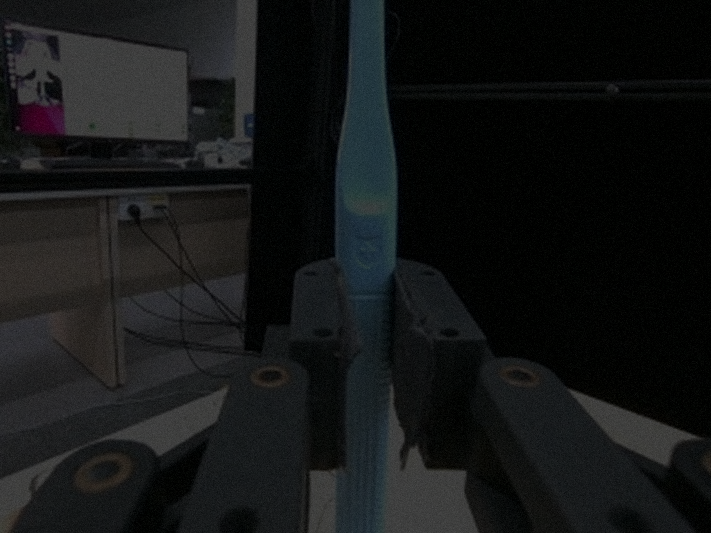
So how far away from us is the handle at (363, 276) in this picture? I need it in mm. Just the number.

99

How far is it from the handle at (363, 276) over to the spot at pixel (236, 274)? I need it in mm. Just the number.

1734

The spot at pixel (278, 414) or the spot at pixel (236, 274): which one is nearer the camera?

spot at pixel (278, 414)

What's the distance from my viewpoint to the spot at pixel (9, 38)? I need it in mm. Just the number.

1341

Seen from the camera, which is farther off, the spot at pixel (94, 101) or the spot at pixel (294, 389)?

spot at pixel (94, 101)

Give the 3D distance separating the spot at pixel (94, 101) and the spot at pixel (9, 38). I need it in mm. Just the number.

274

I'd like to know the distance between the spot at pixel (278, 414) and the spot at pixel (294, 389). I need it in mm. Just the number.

6

